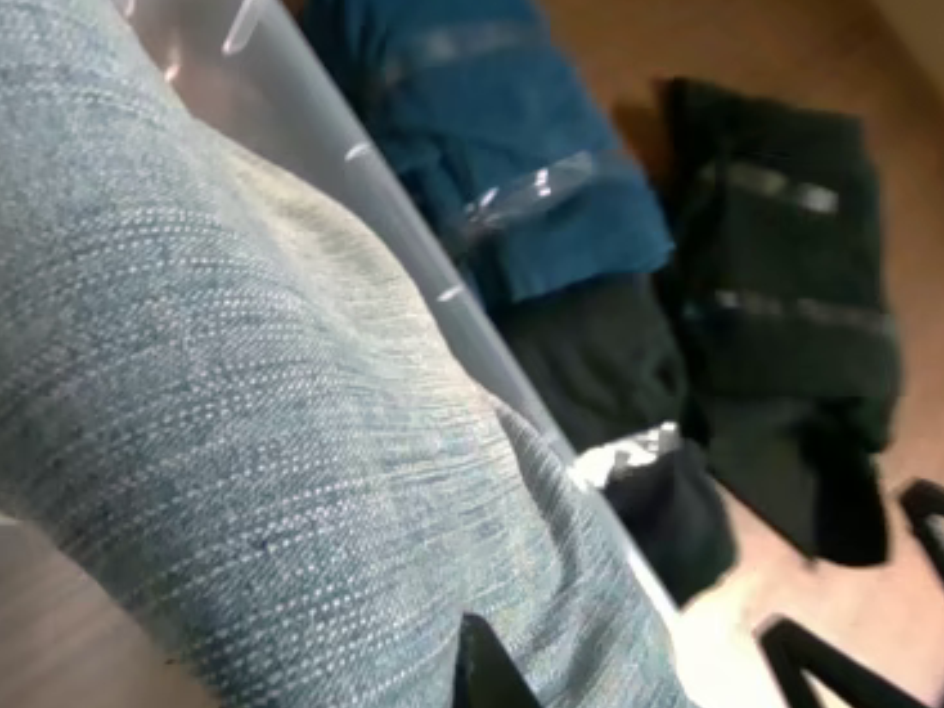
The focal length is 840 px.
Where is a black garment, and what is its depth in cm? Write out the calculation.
Pixel: (783, 323)
Opposite edges: (753, 100), (811, 554)
Apparent size = √((811 - 753)² + (554 - 100)²) = 458 px
Physical size ≈ 25.4 cm
Distance = focal length × physical size / apparent size = 840 × 25.4 / 458 = 46.6 cm
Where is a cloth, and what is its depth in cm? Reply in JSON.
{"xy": [423, 21], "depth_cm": 36.0}
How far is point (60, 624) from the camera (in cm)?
30.1
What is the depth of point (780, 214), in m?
0.464
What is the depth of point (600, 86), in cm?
50.5
